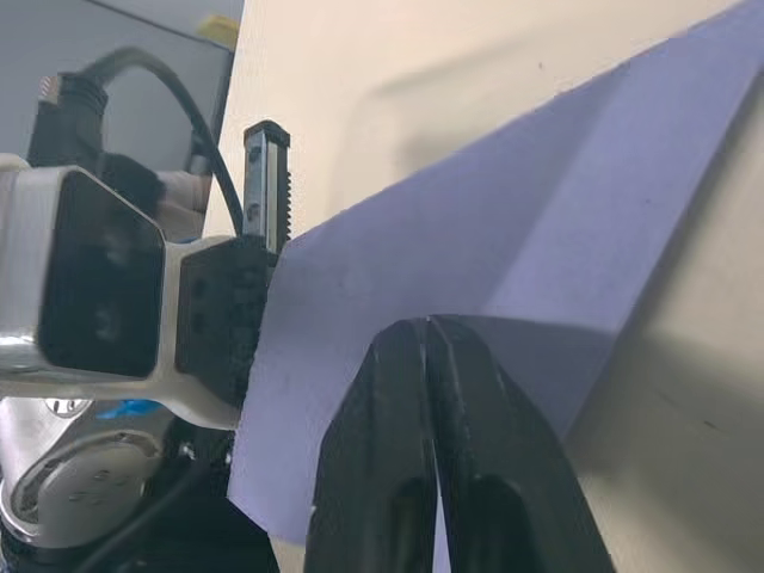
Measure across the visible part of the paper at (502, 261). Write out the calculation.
True size ≈ 6.5 cm
Opposite edges: (448, 159), (580, 406)
Size in the image = √((580 - 448)² + (406 - 159)²) = 280 px
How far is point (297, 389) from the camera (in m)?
0.13
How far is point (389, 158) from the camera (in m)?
0.21
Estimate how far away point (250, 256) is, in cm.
14.5
